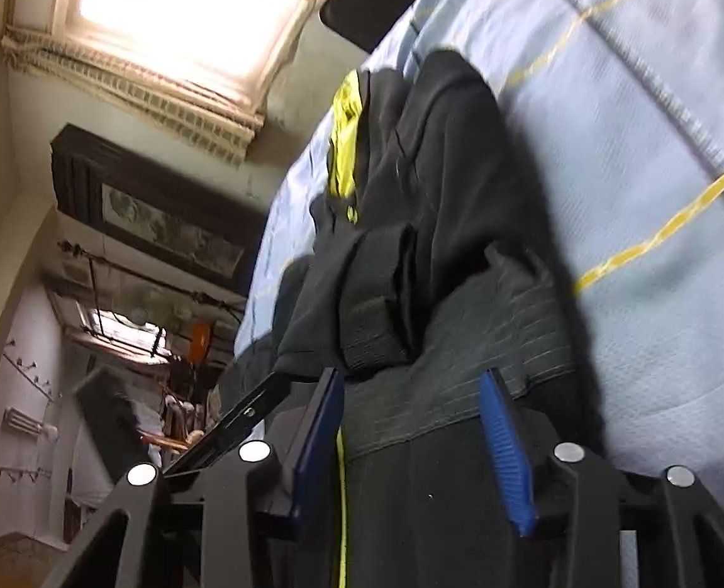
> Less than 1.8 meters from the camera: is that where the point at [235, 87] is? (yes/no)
Yes.
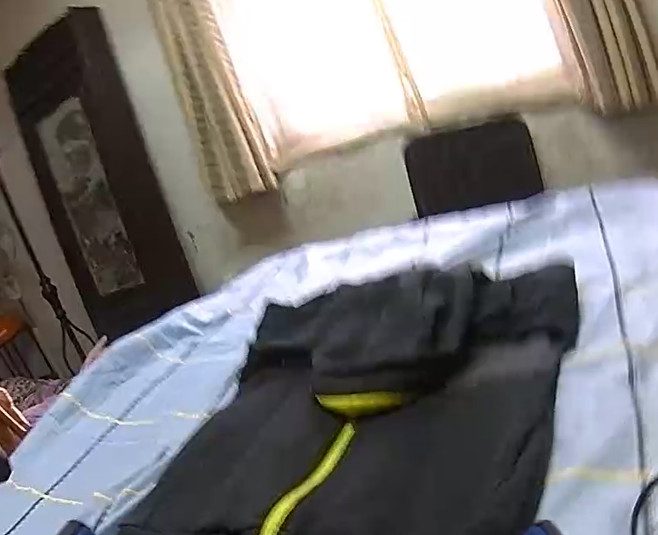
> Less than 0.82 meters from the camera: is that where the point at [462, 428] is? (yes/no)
Yes.
